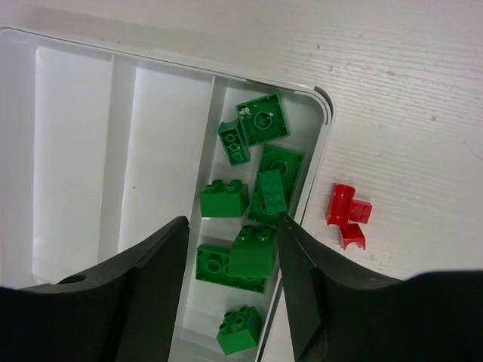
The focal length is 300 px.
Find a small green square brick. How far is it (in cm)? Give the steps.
Position in the image: (230, 132)
Edge pixels: (227, 123), (240, 164)
Span in the image = √((240 - 227)² + (164 - 123)²) = 43 px
Physical span ≈ 3.5 cm
Depth = focal length × physical span / span in the image = 300 × 3.5 / 43 = 24.4 cm
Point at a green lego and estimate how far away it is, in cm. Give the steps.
Position in the image: (260, 115)
Edge pixels: (256, 98), (269, 140)
Span in the image = √((269 - 256)² + (140 - 98)²) = 44 px
Physical span ≈ 3.1 cm
Depth = focal length × physical span / span in the image = 300 × 3.1 / 44 = 21.1 cm
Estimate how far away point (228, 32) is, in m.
0.234
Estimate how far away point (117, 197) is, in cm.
27.2
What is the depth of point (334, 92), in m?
0.229
